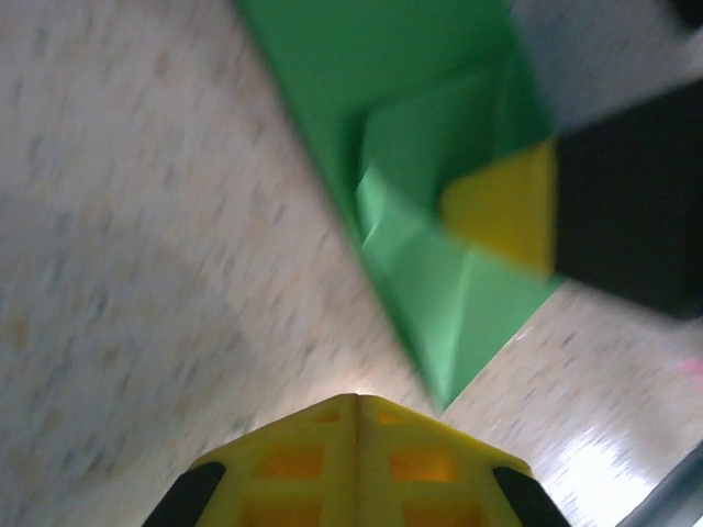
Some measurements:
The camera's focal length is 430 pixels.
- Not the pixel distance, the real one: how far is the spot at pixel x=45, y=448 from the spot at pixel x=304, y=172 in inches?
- Approximately 3.4 inches.
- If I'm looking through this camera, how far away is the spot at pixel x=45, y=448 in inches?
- Estimated at 3.5 inches.
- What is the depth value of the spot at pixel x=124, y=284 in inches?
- It's about 3.7 inches away.
